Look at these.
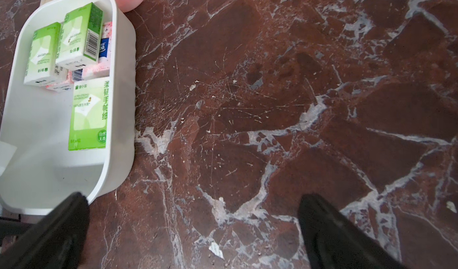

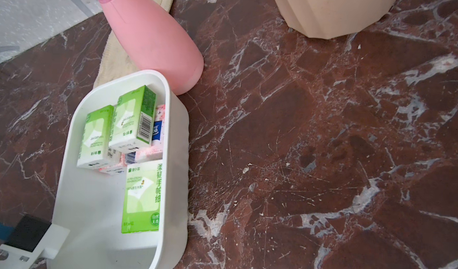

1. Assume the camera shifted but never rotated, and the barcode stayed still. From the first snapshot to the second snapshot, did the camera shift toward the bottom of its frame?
no
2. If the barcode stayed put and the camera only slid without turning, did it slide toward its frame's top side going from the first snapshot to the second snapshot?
yes
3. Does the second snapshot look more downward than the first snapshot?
no
